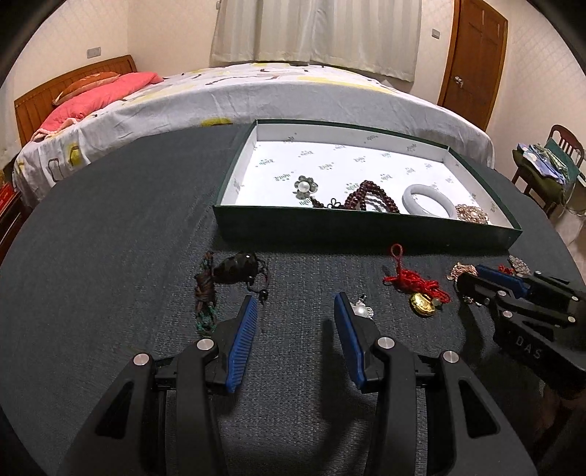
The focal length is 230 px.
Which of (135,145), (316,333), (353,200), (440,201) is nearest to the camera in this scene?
(316,333)

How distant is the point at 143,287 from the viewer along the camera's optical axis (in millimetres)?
141

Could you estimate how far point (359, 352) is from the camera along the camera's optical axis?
75mm

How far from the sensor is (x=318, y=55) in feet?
4.22

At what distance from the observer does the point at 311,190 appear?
217mm

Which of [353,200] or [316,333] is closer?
[316,333]

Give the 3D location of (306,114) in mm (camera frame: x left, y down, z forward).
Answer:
(-25, -300, 456)

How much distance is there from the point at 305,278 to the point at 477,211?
0.23 meters

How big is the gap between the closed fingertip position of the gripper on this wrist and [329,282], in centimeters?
3.5

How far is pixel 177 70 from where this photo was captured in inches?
50.63

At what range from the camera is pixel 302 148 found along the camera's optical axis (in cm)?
29.5

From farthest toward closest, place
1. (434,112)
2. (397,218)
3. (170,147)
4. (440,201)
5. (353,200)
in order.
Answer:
(434,112) → (170,147) → (440,201) → (353,200) → (397,218)

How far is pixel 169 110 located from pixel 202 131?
16.4cm

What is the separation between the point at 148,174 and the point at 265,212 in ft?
0.77

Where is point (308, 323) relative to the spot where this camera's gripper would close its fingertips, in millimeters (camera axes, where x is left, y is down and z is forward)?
(-8, 14, 3)

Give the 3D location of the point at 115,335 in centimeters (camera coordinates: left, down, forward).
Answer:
(12.7, 6.4, 11.1)

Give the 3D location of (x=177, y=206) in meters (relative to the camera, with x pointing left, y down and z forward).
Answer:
(0.122, -0.040, 0.207)

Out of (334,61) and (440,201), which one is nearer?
(440,201)

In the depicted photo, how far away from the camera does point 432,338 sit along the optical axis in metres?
0.12

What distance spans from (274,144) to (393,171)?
171 mm

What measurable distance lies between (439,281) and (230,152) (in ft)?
1.02

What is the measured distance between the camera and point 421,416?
0.09 metres

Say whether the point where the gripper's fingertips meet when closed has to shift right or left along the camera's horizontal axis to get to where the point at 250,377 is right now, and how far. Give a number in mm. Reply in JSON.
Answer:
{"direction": "left", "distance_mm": 25}

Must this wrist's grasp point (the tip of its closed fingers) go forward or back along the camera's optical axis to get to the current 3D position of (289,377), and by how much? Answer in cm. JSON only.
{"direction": "back", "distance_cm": 2.1}

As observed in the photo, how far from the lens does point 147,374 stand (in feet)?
0.18

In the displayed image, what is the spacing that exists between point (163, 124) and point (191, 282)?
1.704 feet

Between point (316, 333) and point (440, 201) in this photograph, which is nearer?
point (316, 333)
